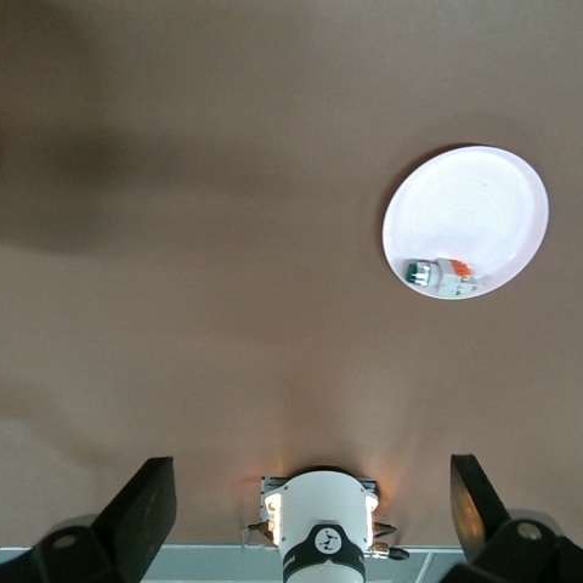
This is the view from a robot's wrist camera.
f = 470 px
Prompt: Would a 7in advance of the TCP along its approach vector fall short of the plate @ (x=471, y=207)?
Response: yes

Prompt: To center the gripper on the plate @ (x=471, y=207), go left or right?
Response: Should be right.

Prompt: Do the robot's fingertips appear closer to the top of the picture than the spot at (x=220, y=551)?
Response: Yes.

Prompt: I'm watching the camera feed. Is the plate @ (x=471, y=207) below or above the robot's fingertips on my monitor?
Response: The plate @ (x=471, y=207) appears above the robot's fingertips in the photo.

